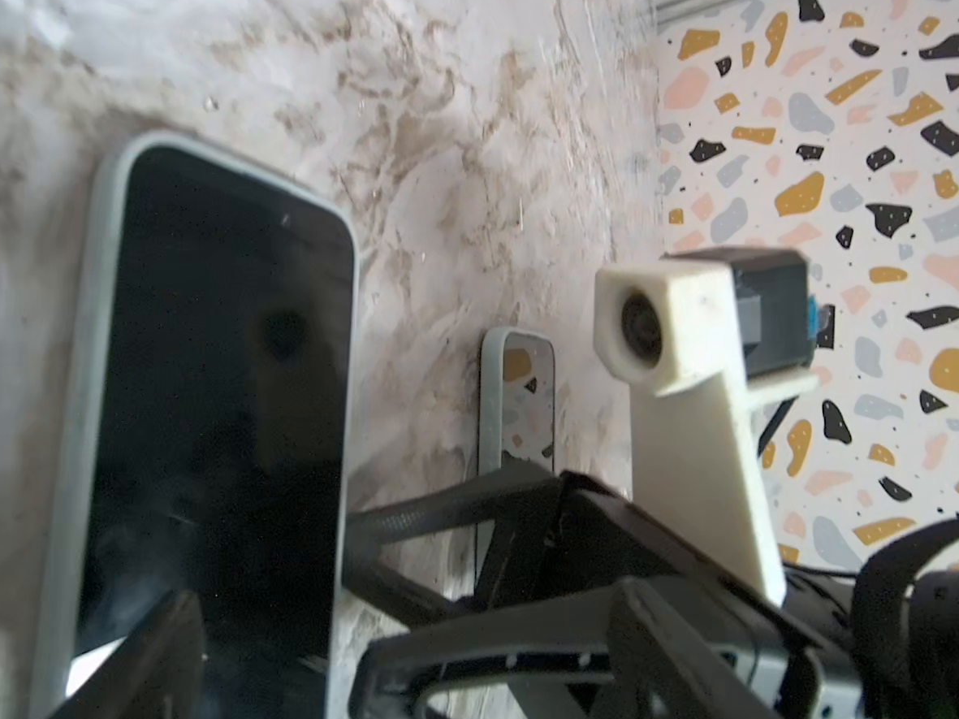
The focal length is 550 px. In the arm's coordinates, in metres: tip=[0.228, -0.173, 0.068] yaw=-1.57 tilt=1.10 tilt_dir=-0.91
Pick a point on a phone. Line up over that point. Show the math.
Phone: pixel (199, 487)
Going straight down, the gripper lands at: (215, 560)
Error right in the image: about -0.005 m
Error up in the image: about 0.015 m
Image right, in the arm's axes = (cos(yaw), sin(yaw)) = (cos(-1.57), sin(-1.57)) = (0.001, -1.000)
Image up, in the arm's axes = (-sin(yaw), cos(yaw)) = (1.000, 0.001)
Move = error right * image right + error up * image up = -0.005 * (0.001, -1.000) + 0.015 * (1.000, 0.001) = (0.015, 0.005) m
Goal = tip + move = (0.228, -0.173) + (0.015, 0.005) = (0.243, -0.168) m
Length of the move = sqrt(0.015^2 + 0.005^2) = 0.016 m
Already lined up (within 0.02 m)? 0.016 < 0.02, so yes
